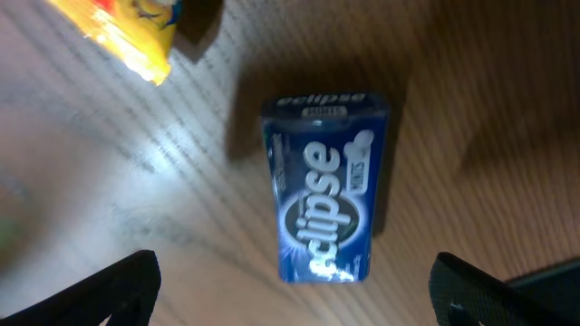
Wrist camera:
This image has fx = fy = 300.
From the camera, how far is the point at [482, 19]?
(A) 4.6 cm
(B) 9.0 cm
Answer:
B
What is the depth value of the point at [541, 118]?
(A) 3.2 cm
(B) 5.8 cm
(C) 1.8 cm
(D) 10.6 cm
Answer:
D
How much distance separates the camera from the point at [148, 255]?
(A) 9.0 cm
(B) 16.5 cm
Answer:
A
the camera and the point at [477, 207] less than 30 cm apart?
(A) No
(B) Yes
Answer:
B
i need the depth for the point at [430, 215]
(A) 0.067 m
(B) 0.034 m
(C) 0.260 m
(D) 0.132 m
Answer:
D
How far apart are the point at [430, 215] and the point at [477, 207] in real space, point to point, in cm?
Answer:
2.0 cm.
